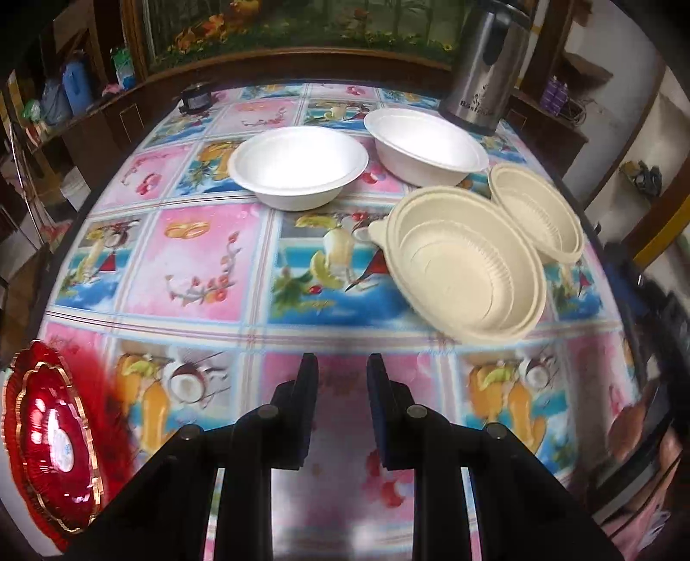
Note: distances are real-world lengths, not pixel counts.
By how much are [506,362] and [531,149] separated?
505 millimetres

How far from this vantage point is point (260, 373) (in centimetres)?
17.3

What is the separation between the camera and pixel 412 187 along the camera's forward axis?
0.905ft

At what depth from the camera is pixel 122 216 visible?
0.235 metres

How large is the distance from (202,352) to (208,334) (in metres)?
0.015

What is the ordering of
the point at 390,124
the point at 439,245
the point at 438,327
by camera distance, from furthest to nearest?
the point at 390,124, the point at 439,245, the point at 438,327

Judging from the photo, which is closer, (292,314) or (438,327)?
(438,327)

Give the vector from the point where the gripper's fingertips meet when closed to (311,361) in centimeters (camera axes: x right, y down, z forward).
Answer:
(-1.3, -0.5, -1.9)

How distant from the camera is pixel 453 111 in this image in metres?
0.379

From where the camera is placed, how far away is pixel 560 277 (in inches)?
9.47

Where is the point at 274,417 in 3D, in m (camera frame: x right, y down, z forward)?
(-0.021, 0.039, 0.075)

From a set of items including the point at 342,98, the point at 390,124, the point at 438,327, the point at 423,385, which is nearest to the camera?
the point at 438,327

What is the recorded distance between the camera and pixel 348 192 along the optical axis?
263 mm

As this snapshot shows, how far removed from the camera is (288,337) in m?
0.187

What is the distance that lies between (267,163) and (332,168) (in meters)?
0.070

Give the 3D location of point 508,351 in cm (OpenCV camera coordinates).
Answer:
(14.3, 5.1, 19.2)

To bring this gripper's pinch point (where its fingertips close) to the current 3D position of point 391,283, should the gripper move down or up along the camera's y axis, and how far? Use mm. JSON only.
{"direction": "up", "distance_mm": 42}

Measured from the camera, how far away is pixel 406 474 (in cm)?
14.5

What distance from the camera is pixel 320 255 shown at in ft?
0.732

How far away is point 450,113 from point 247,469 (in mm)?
556

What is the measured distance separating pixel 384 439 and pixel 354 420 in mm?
97

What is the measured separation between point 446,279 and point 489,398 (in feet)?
0.356

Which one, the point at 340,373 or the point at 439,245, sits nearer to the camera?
the point at 340,373

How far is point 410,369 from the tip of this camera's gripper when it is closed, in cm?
7.5

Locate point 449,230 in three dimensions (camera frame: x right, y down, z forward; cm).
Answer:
(10.3, -5.9, 23.4)

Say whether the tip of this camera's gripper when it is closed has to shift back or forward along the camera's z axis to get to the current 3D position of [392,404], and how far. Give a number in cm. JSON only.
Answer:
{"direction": "back", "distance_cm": 4.6}

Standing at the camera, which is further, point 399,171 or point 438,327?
point 399,171
